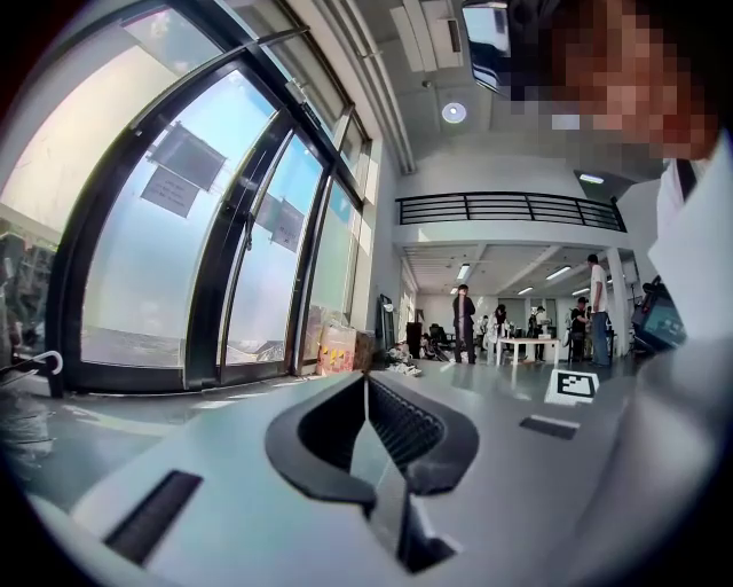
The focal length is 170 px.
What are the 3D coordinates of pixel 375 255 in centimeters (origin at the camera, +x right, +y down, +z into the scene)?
(17.6, -59.8, 268.5)

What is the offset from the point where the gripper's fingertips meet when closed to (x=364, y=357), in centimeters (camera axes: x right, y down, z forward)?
(0.1, 65.1, 170.2)

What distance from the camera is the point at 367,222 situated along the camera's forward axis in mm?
2695

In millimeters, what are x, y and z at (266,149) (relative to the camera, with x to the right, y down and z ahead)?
(-805, -1182, 1060)

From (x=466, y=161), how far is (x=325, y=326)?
5190 millimetres

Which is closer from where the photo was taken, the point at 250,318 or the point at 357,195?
the point at 250,318

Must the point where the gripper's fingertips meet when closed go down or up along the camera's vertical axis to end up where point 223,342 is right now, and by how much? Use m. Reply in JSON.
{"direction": "down", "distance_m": 0.260}

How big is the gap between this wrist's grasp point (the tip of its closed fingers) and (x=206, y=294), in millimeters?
1193

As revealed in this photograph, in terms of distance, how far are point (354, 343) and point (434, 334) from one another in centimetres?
497.9

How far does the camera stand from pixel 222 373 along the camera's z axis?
868 millimetres

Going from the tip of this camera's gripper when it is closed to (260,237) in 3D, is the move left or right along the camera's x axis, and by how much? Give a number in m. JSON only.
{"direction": "left", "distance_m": 0.803}

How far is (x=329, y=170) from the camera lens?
186.7cm

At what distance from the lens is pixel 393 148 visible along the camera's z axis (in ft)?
11.359

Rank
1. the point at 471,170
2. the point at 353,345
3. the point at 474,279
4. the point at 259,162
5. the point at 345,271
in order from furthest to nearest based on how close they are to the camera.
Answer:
the point at 474,279
the point at 471,170
the point at 345,271
the point at 353,345
the point at 259,162

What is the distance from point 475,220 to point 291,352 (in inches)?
156.62

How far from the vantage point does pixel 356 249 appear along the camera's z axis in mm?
2641

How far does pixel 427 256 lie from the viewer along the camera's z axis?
181.22 inches

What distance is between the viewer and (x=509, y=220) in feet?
9.151

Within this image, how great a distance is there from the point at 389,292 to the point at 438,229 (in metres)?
1.693

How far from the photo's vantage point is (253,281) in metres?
1.146

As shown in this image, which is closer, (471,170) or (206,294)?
(206,294)

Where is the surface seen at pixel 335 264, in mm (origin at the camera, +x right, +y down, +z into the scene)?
(-379, -373, 2213)

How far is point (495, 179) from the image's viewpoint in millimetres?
3128

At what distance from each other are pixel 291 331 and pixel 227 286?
0.714 meters

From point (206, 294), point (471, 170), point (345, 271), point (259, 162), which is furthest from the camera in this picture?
point (471, 170)

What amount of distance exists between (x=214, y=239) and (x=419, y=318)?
6.043m

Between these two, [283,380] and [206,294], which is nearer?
[206,294]
